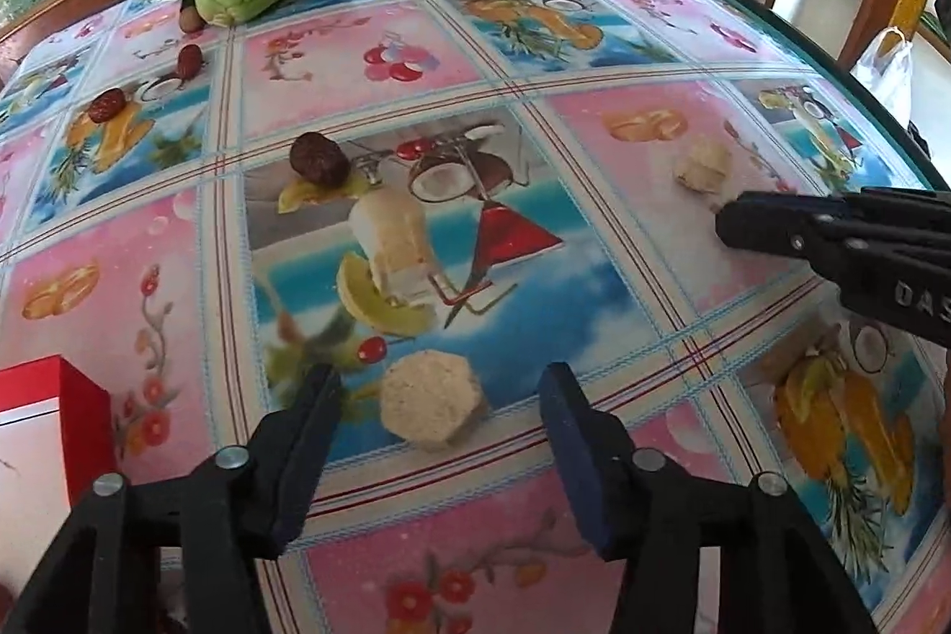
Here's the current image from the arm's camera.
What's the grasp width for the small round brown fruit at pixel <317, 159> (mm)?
18 mm
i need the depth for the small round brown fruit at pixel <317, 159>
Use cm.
16.1 cm
